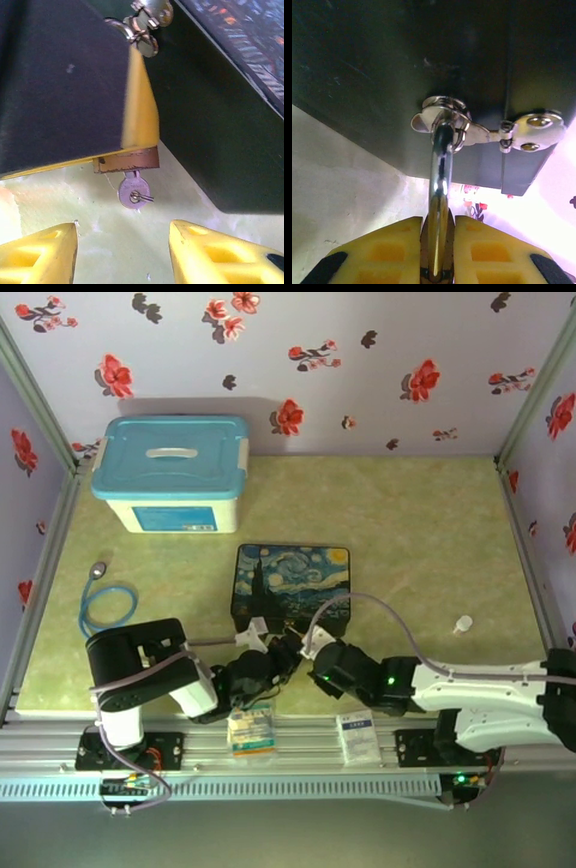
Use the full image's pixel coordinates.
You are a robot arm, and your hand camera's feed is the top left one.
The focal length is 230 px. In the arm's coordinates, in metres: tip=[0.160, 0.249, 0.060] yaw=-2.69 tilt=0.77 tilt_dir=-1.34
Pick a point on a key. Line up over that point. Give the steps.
Key: pixel (134, 192)
Where the gripper would land: (106, 227)
Gap right in the image ≈ 0.006 m
Gap up in the image ≈ 0.017 m
Image right, in the arm's axes = (cos(yaw), sin(yaw)) = (cos(-2.69), sin(-2.69)) = (-0.900, -0.436)
Image up, in the arm's axes = (-sin(yaw), cos(yaw)) = (0.436, -0.900)
Move = gap right × image right + gap up × image up = 0.006 × (-0.900, -0.436) + 0.017 × (0.436, -0.900) = (0.002, -0.018) m
New position = tip + move = (0.160, 0.249) + (0.002, -0.018) = (0.162, 0.231) m
Length of the move = √(0.002² + (-0.018)²) = 0.018 m
Lined up to begin with (within 0.02 m)? 0.018 < 0.02, so yes
